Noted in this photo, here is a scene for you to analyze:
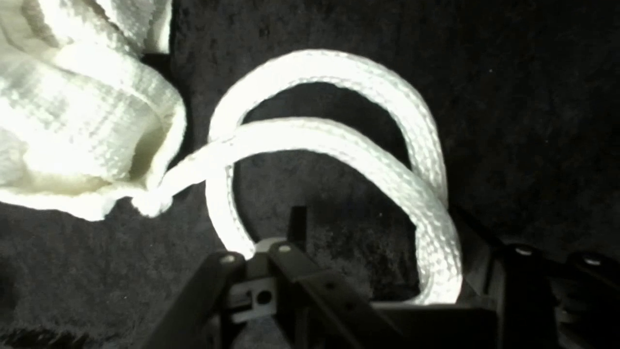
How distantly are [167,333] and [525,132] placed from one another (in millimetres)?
147

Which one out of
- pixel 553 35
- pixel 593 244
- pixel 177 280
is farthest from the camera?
pixel 177 280

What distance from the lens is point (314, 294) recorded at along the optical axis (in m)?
0.092

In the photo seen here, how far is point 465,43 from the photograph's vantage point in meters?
0.140

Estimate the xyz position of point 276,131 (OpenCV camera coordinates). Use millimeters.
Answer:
(-15, -19, 152)

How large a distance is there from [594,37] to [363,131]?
90mm

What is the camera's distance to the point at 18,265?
25.0 cm

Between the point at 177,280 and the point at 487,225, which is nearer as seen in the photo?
the point at 487,225

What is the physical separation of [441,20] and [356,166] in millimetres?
66

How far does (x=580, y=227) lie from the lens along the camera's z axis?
0.152 meters

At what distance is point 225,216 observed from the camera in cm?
18.1

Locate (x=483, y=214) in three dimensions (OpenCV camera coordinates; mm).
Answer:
(77, 17, 161)

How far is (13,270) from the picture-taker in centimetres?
25.3

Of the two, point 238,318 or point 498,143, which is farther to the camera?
point 498,143

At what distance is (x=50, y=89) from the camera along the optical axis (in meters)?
0.127

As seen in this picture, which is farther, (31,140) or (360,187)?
(360,187)

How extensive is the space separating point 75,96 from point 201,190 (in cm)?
7.7

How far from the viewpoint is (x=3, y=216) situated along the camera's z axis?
0.776 ft

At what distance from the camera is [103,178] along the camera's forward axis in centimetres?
15.6

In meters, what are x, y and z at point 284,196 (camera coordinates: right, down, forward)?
(-0.014, 0.010, 0.179)

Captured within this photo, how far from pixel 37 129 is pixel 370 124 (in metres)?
0.127

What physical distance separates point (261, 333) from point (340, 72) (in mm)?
159

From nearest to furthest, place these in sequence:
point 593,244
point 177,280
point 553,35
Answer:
1. point 553,35
2. point 593,244
3. point 177,280
